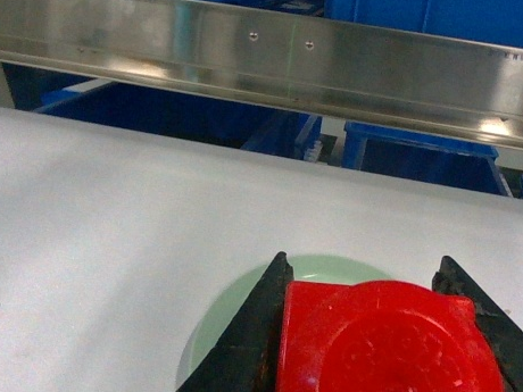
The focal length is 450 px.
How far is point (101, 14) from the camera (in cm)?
45.5
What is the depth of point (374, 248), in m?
0.434
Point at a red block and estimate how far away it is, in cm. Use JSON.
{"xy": [388, 361], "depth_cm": 6.4}
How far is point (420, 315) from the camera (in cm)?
6.8
